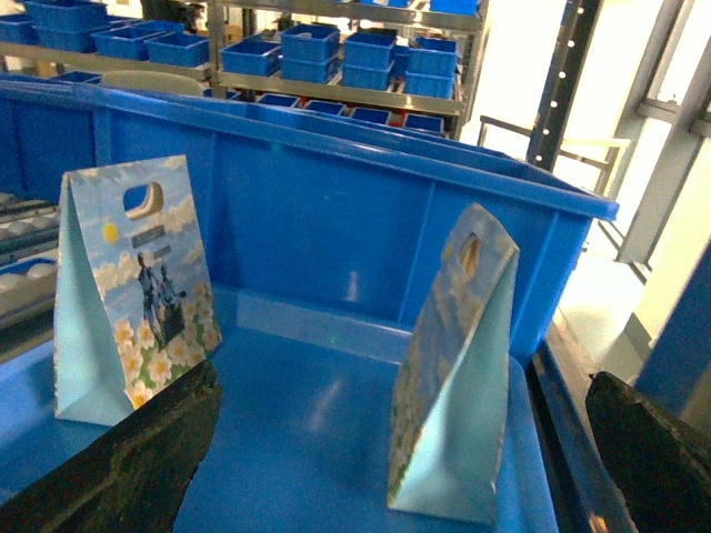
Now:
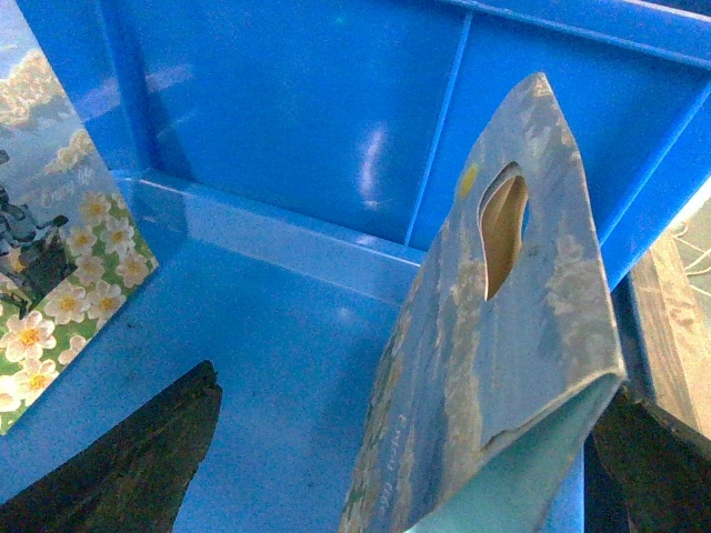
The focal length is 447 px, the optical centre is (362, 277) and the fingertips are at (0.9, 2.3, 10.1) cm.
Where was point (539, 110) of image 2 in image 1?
[478, 213]
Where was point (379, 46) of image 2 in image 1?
[375, 202]
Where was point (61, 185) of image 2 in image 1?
[187, 272]
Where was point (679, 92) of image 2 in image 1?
[541, 222]
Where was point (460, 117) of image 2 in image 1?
[431, 240]
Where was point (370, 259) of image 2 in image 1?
[375, 330]
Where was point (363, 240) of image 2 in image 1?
[368, 319]
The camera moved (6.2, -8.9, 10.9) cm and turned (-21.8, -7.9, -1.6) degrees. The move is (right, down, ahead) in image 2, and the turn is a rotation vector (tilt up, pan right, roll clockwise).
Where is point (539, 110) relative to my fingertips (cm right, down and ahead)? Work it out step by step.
Match in image 1: (478, 213)
Lens distortion: small
With the camera's turn undone = (478, 213) rotated by (21.8, 7.9, 1.6) degrees = (575, 15)
Disparity in y = 15 - 110 = -95 px
Pixels from centre = 15 - 277 = -262 px
Depth = (focal length * move down - pixels from centre * move ahead) / disparity = (447 * (-8.9) - (-262) * 10.9) / (-95) = (-3978.3 - (-2855.8)) / (-95) = -1122.5 / (-95) = 11.8 cm
Right of the camera = (x - centre x) * depth / focal length = (539 - 362) * 11.8 / 447 = 4.7 cm
Down from the camera = (y - centre y) * depth / focal length = (110 - 277) * 11.8 / 447 = -4.4 cm
Offset = (right, down, depth) - fingertips = (4.7, -4.4, 11.8) - (0.9, 2.3, 10.1) = (3.8, -6.7, 1.7) cm
Is that point where the fingertips would close? no
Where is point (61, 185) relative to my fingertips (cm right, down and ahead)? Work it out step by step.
Match in image 1: (187, 272)
Lens distortion: small
With the camera's turn undone = (187, 272) rotated by (21.8, 7.9, 1.6) degrees = (247, 92)
Disparity in x = 247 - 61 = 186 px
Pixels from centre = 247 - 362 = -115 px
Depth = (focal length * move right - pixels from centre * move ahead) / disparity = (447 * 6.2 - (-115) * 10.9) / 186 = (2771.4 - (-1253.5)) / 186 = 4024.9 / 186 = 21.6 cm
Right of the camera ~ -14.7 cm
Down from the camera ~ -4.5 cm
Offset = (right, down, depth) - fingertips = (-14.7, -4.5, 21.6) - (0.9, 2.3, 10.1) = (-15.6, -6.8, 11.5) cm
Is that point where the fingertips would close? no
